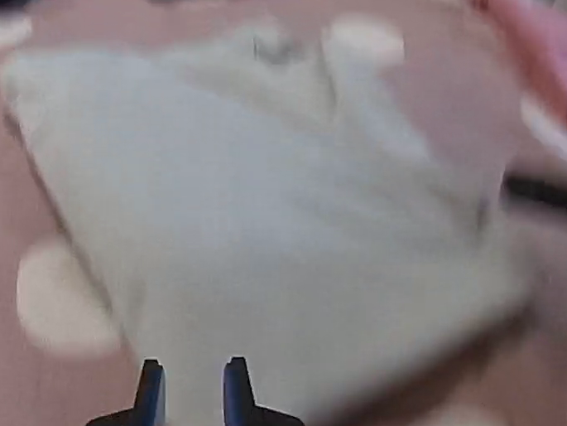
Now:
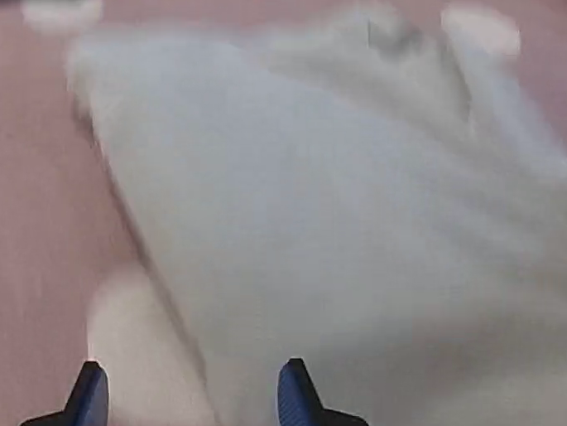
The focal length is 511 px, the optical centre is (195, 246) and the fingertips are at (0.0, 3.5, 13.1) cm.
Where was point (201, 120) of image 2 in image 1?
[107, 122]
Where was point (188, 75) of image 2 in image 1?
[102, 84]
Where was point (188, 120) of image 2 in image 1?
[96, 122]
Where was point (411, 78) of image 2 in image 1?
[290, 83]
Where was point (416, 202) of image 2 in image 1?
[290, 185]
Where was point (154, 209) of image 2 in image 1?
[74, 193]
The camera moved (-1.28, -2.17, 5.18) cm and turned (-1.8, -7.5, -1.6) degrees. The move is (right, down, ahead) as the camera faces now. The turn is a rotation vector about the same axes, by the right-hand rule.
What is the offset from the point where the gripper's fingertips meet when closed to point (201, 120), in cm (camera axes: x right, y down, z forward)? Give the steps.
Same point in image 1: (107, 122)
Lens distortion: too large to triangulate
Depth ~ 21.6 cm
Right of the camera = (x - centre x) * depth / focal length = (201 - 195) * 21.6 / 511 = 0.3 cm
Down from the camera = (y - centre y) * depth / focal length = (120 - 246) * 21.6 / 511 = -5.3 cm
Offset = (right, down, depth) - fingertips = (0.3, -5.3, 21.6) - (0.0, 3.5, 13.1) = (0.3, -8.8, 8.5) cm
Is that point where the fingertips would close? no
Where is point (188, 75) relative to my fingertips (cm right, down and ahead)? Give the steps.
Same point in image 1: (102, 84)
Lens distortion: too large to triangulate
Depth ~ 23.8 cm
Right of the camera ~ -0.4 cm
Down from the camera ~ -8.3 cm
Offset = (right, down, depth) - fingertips = (-0.4, -8.3, 23.8) - (0.0, 3.5, 13.1) = (-0.4, -11.8, 10.7) cm
Is that point where the fingertips would close? no
